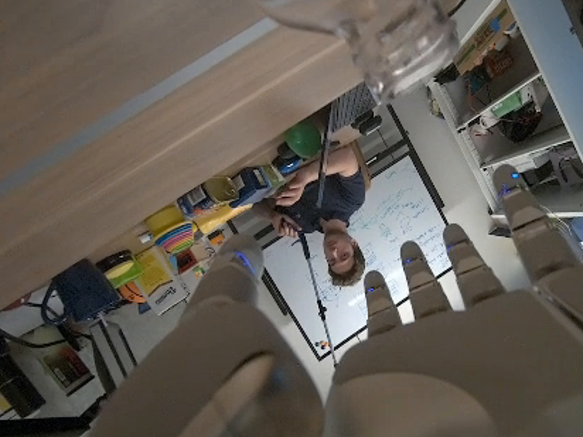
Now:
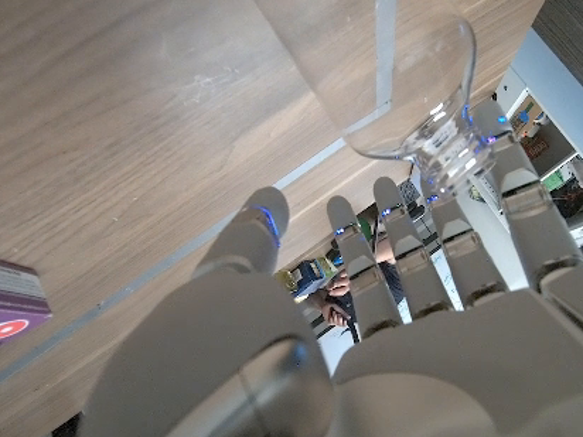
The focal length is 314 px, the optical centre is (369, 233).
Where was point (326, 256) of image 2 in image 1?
[272, 164]
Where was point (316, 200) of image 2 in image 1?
[251, 94]
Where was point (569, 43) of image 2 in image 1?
out of view
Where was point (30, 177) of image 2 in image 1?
out of view
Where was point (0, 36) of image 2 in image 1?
out of view
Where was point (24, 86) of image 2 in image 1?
out of view
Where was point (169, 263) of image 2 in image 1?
[52, 160]
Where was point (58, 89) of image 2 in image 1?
out of view
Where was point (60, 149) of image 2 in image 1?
out of view
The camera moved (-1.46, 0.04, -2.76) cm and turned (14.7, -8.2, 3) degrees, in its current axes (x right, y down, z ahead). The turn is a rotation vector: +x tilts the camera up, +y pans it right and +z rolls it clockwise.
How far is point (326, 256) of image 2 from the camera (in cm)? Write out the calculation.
Match in image 1: (272, 164)
Lens distortion: small, but non-square pixels can throw off triangulation
Depth by eye ≈ 91.0 cm
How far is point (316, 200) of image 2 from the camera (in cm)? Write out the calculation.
Match in image 1: (251, 94)
Lens distortion: small, but non-square pixels can throw off triangulation
Depth by eye ≈ 41.4 cm
